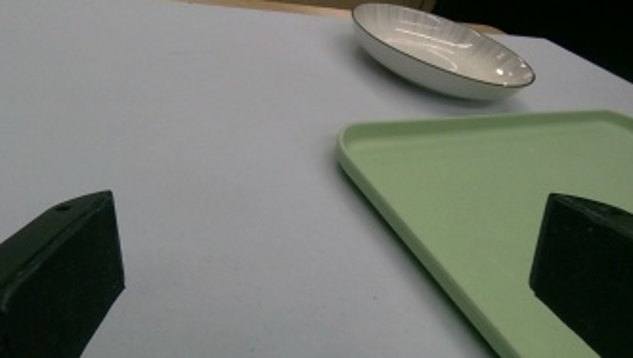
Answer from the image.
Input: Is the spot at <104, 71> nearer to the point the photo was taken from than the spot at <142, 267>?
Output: no
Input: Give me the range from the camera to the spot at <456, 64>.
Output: 46.9 cm
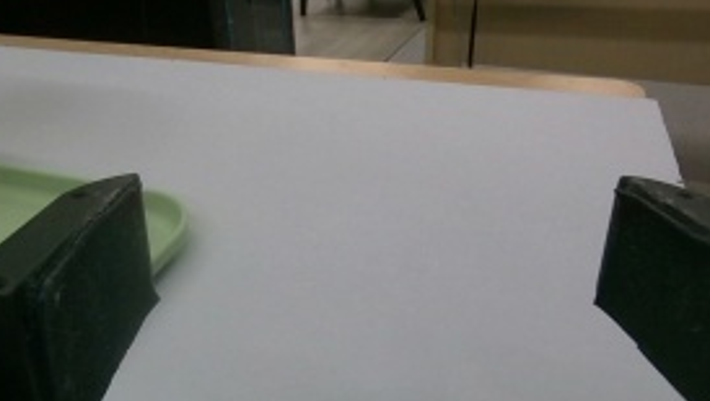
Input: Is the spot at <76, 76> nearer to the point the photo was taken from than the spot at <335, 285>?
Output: no
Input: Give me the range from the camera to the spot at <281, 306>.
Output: 22.4 cm
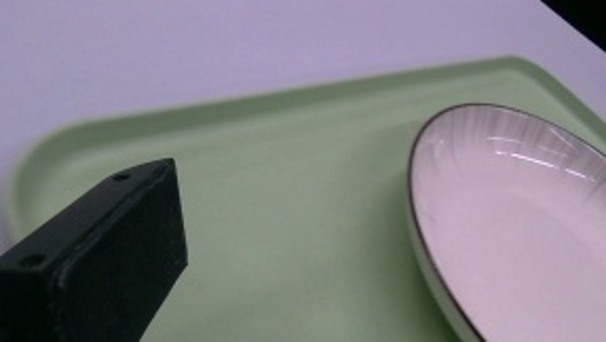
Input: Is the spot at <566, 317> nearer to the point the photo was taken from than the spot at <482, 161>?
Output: yes
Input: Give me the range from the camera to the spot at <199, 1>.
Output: 27.4 cm
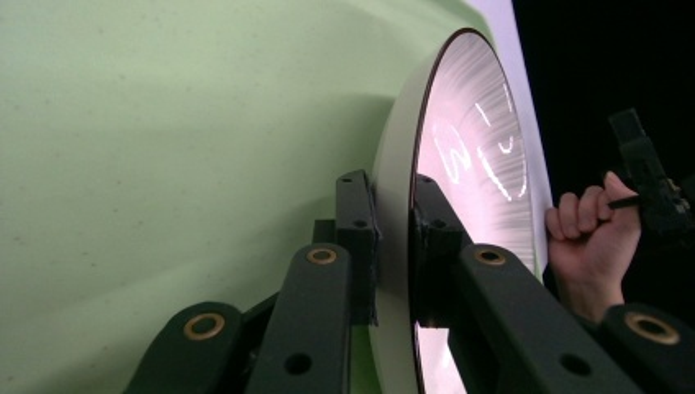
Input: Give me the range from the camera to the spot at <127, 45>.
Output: 7.8 cm
